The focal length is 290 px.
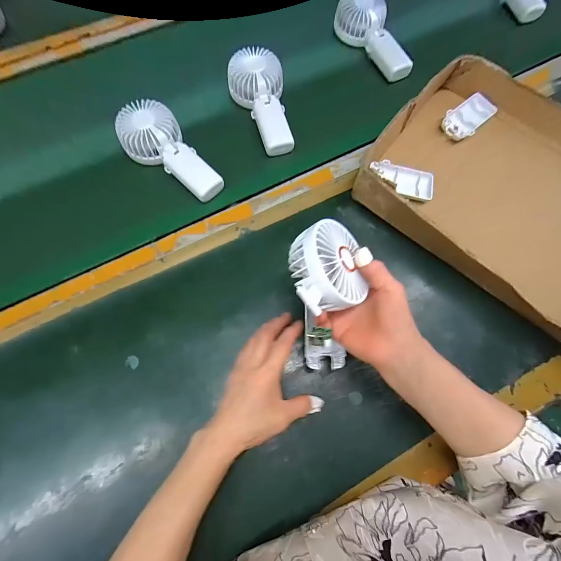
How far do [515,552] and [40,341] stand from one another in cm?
48.7

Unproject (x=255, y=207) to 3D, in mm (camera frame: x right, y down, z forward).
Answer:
(-36, -102, 436)

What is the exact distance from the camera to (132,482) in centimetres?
30.8

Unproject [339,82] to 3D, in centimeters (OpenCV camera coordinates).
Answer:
(11.7, -38.3, 60.9)

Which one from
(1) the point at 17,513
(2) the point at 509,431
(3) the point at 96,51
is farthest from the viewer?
(3) the point at 96,51

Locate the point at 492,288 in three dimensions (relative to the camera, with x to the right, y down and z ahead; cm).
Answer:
(26.7, 1.2, 36.6)

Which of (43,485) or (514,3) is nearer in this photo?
(43,485)

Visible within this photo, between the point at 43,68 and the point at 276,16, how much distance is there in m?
0.436

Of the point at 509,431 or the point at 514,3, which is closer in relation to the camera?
the point at 509,431

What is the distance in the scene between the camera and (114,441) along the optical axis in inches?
12.84

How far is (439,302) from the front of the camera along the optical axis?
383 millimetres

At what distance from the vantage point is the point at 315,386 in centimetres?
35.0

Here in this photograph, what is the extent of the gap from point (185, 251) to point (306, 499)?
33.9 centimetres

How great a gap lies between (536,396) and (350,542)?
0.299 meters

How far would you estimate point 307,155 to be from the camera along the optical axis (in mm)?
661

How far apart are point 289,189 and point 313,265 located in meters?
0.226

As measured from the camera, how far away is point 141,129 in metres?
0.449

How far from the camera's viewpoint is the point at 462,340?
36.9 centimetres

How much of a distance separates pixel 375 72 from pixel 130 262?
0.545 metres

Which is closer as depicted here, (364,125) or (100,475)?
(100,475)

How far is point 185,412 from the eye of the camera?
337 mm

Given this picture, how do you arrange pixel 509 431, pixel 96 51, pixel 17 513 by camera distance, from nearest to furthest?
pixel 509 431 < pixel 17 513 < pixel 96 51

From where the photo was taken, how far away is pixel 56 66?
0.567 metres
